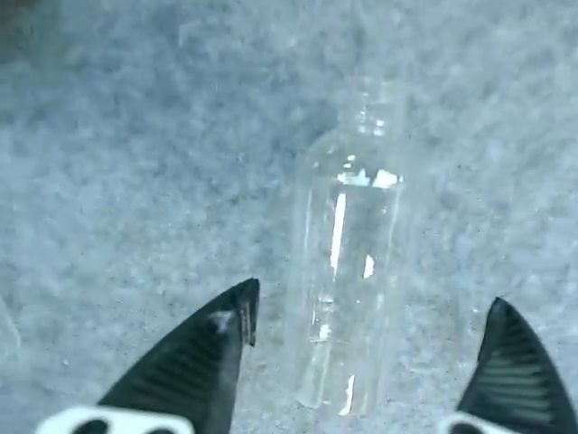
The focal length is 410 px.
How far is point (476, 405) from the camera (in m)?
0.080
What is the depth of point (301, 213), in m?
0.156
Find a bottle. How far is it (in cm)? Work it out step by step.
Position in the image: (352, 231)
Edge pixels: (293, 241), (409, 251)
Apparent span = √((409 - 293)² + (251 - 241)²) = 116 px
Real span ≈ 4.6 cm
Distance = focal length · real span / apparent span = 410 · 4.6 / 116 = 16.3 cm
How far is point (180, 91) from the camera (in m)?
0.140
